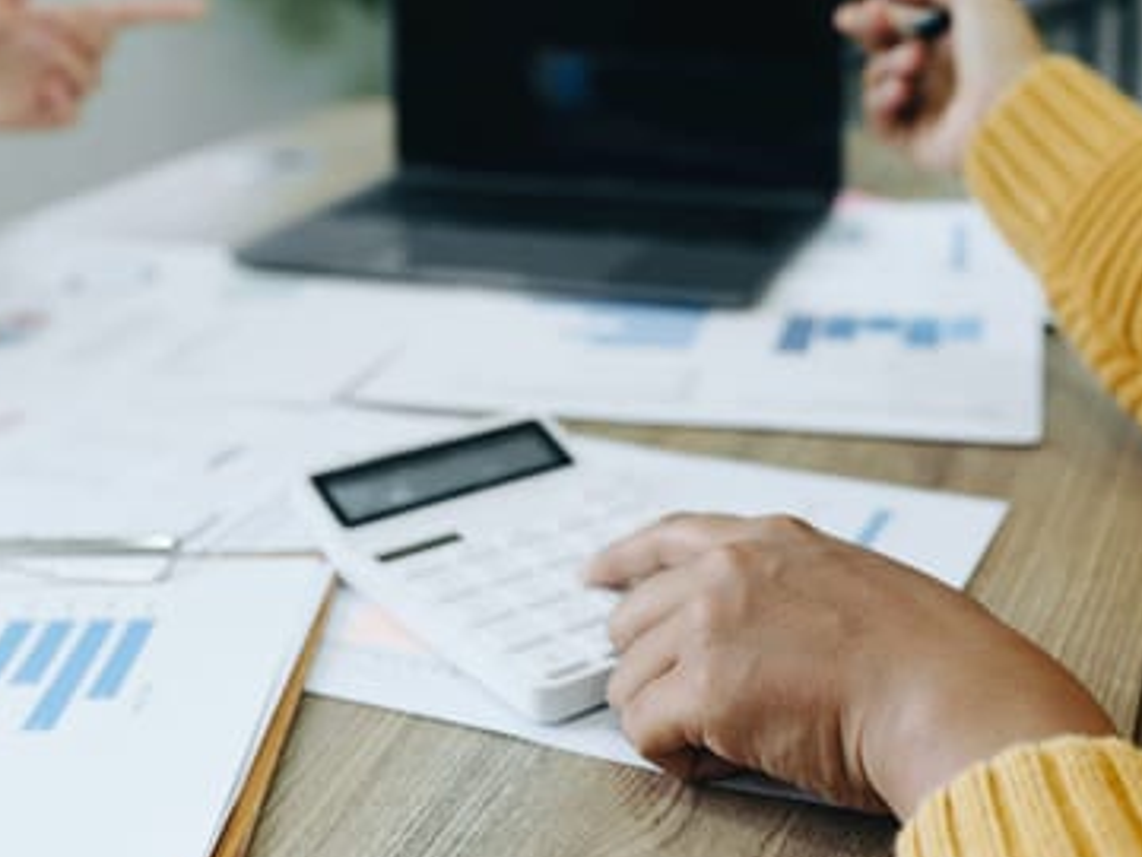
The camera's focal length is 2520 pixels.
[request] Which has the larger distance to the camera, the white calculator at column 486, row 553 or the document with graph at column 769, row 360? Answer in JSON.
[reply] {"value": "document with graph"}
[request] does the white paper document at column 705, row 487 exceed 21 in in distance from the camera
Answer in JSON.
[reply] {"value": true}
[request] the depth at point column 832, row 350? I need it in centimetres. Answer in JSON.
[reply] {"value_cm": 108.3}
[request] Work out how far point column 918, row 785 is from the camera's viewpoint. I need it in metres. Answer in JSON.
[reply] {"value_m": 0.727}
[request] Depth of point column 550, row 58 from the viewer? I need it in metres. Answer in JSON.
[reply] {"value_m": 1.358}
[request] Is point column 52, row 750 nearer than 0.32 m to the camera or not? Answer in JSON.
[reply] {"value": false}
